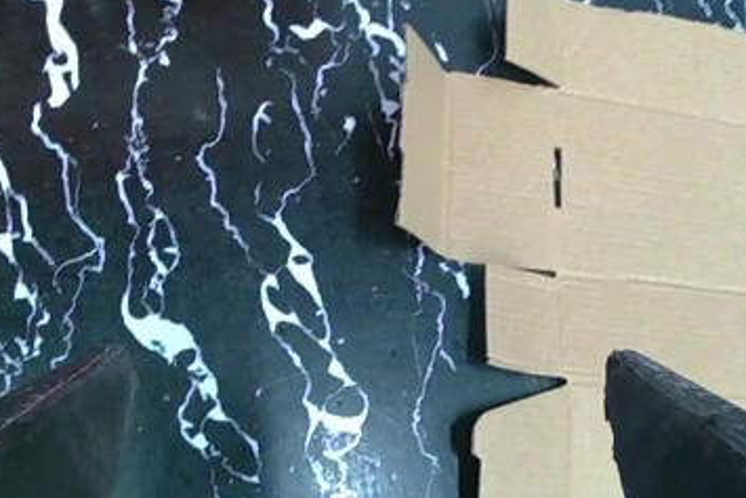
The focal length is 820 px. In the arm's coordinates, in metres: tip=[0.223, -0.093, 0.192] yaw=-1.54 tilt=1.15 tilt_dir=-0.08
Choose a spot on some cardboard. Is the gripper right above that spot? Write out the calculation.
Cardboard: at (681, 200)
Where the gripper would land: (259, 426)
Error right in the image ≈ 0.197 m
Error up in the image ≈ 0.111 m
Image right, in the arm's axes = (cos(yaw), sin(yaw)) = (cos(-1.54), sin(-1.54)) = (0.031, -1.000)
Image up, in the arm's axes = (-sin(yaw), cos(yaw)) = (1.000, 0.031)
Move = error right × image right + error up × image up = 0.197 × (0.031, -1.000) + 0.111 × (1.000, 0.031) = (0.117, -0.194) m
Target = tip + move = (0.223, -0.093) + (0.117, -0.194) = (0.340, -0.287) m
Distance to move = √(0.117² + (-0.194)²) = 0.227 m
Lined up (within 0.02 m)? 0.227 ≥ 0.02, so no
